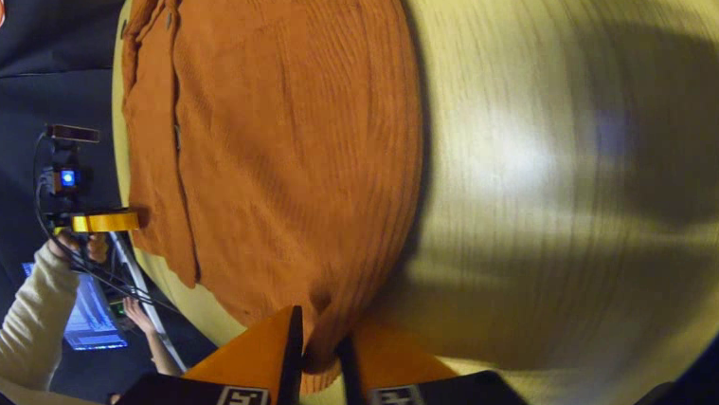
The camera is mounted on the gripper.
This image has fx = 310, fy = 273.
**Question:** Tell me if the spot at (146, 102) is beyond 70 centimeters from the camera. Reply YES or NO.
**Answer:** NO

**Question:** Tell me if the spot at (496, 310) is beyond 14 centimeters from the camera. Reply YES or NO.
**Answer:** NO

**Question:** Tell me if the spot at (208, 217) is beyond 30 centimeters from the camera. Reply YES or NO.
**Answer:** NO

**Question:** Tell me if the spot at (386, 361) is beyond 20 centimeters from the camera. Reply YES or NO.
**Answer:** NO

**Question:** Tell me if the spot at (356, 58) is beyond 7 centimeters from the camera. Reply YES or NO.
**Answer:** YES

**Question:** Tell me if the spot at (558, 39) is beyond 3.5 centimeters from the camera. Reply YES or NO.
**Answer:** YES

